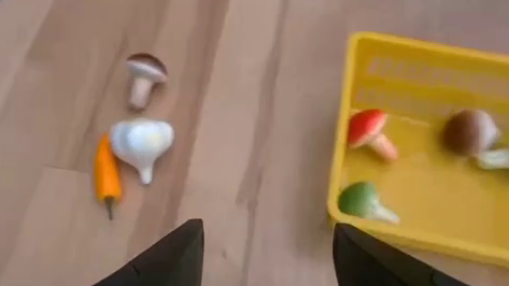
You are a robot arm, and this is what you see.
To line the gripper up with the small white mushroom @ x=145, y=66 in its own frame, it must move 4 centimetres up.
The yellow basket @ x=490, y=216 lies roughly 18 centimetres from the fingertips.
Compared with the fingertips, the red-capped mushroom @ x=368, y=120 sits off to the side by 7 centimetres right.
In the photo, the small white mushroom @ x=145, y=66 is found to the left of the gripper.
